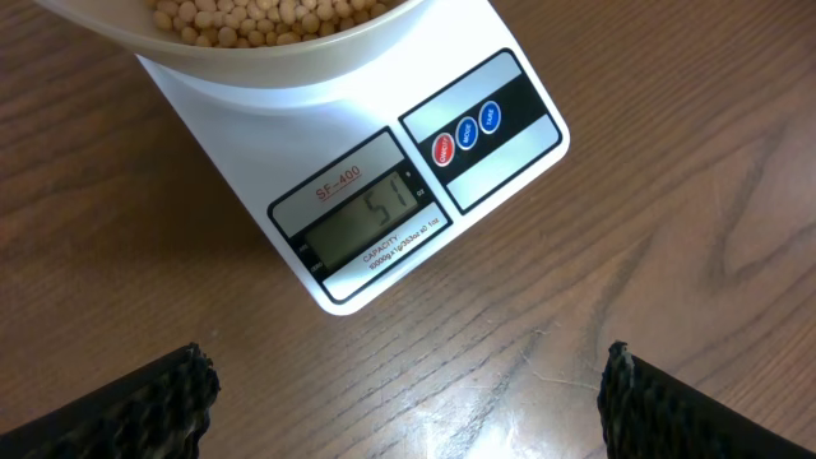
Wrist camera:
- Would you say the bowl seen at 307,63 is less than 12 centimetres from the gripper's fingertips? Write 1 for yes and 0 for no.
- 1
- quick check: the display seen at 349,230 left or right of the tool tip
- Left
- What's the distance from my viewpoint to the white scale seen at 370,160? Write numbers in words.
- Nineteen centimetres
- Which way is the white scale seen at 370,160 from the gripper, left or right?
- Left
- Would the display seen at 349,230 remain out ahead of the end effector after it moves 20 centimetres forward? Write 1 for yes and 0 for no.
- 0
